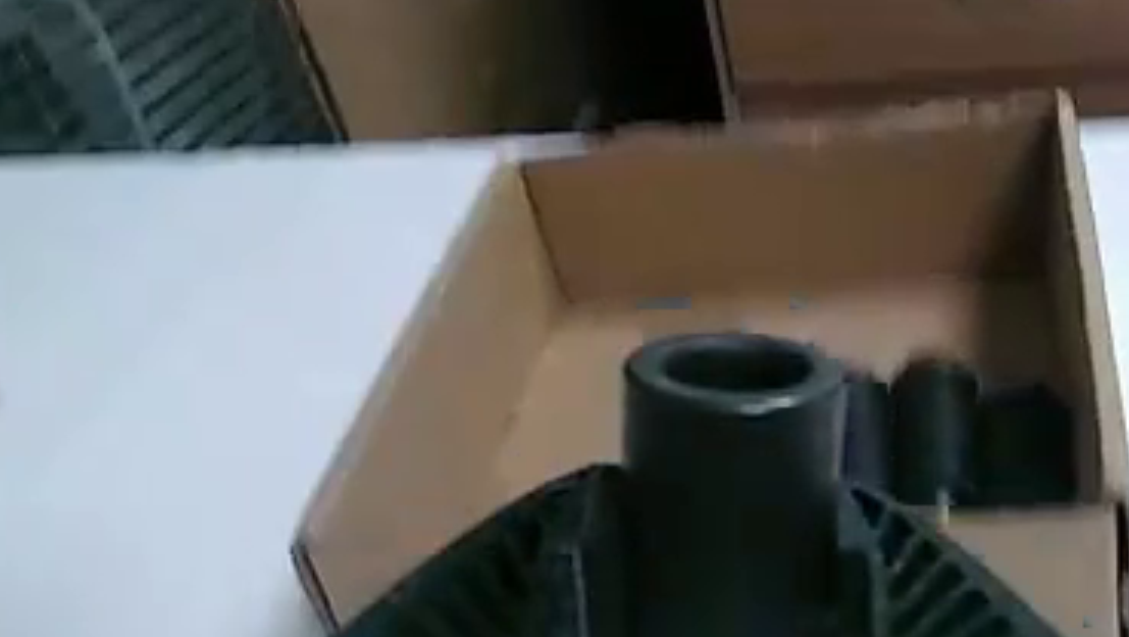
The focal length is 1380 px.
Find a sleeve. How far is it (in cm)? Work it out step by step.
Location: (723, 558)
Opposite edges: (639, 559), (840, 561)
Span in pixels = √((840 - 639)² + (561 - 559)²) = 201 px
Real span ≈ 1.9 cm
Depth = focal length · real span / span in pixels = 1380 · 1.9 / 201 = 13.0 cm
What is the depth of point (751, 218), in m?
0.36
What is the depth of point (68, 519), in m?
0.35
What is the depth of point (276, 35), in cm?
97.7
